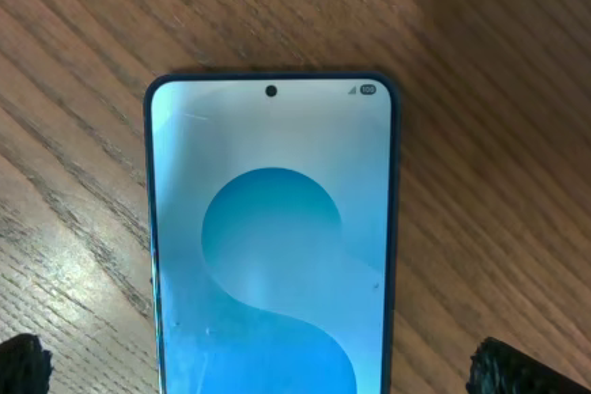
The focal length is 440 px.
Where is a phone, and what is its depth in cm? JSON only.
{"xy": [273, 144], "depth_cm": 13.1}
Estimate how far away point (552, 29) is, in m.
0.137
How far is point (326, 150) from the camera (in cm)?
13.2
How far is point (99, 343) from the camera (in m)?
0.150
